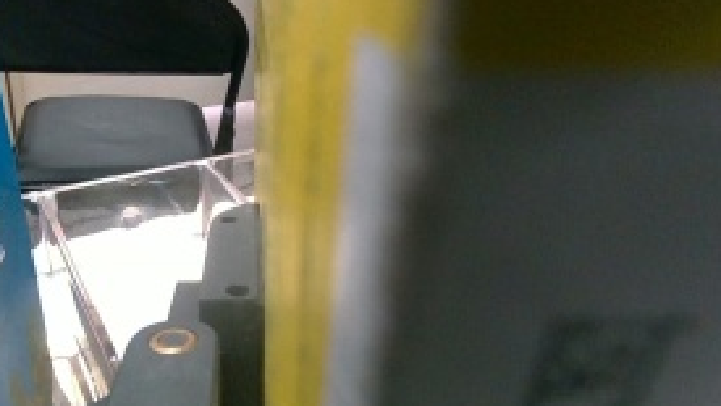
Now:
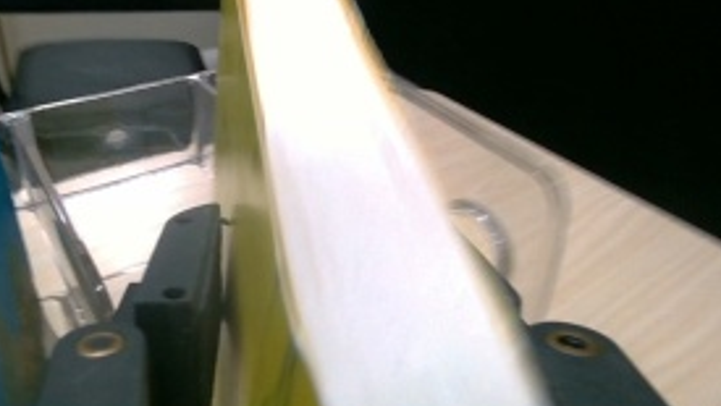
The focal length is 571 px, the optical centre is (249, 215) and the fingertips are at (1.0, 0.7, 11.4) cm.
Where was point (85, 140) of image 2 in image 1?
[102, 215]
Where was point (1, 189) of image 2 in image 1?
[26, 260]
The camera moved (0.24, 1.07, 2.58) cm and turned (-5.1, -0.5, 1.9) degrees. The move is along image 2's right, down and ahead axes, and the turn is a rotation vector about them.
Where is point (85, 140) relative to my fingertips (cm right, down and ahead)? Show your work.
Same point in image 1: (102, 215)
Lens distortion: small
With the camera's turn undone = (102, 215) rotated by (5.1, 0.5, -1.9) degrees = (106, 169)
Shift in y = 169 − 140 = 29 px
Pixels from centre = 169 − 215 = -46 px
Depth = (focal length × move down − pixels from centre × move ahead) / shift = (571 × 1.07 − (-46) × 2.58) / 29 = (610.97 − (-118.68)) / 29 = 729.65 / 29 = 25.2 cm
Right of the camera = (x − centre x) × depth / focal length = (85 − 249) × 25.2 / 571 = -7.2 cm
Down from the camera = (y − centre y) × depth / focal length = (140 − 215) × 25.2 / 571 = -3.3 cm
From the fingertips = (right, down, depth) − fingertips = (-7.2, -3.3, 25.2) − (1.0, 0.7, 11.4) = (-8.2, -4.0, 13.8) cm
Between the fingers? no
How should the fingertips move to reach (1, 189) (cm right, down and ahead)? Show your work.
Same point in image 1: (26, 260)
Lens distortion: small
With the camera's turn undone = (26, 260) rotated by (5.1, 0.5, -1.9) degrees = (33, 216)
Shift in x = 33 − 1 = 32 px
Pixels from centre = 33 − 249 = -216 px
Depth = (focal length × move right − pixels from centre × move ahead) / shift = (571 × 0.24 − (-216) × 2.58) / 32 = (137.04 − (-557.28)) / 32 = 694.32 / 32 = 21.7 cm
Right of the camera = (x − centre x) × depth / focal length = (1 − 249) × 21.7 / 571 = -9.4 cm
Down from the camera = (y − centre y) × depth / focal length = (189 − 215) × 21.7 / 571 = -1.0 cm
From the fingertips = (right, down, depth) − fingertips = (-9.4, -1.0, 21.7) − (1.0, 0.7, 11.4) = (-10.4, -1.7, 10.3) cm
Between the fingers? no
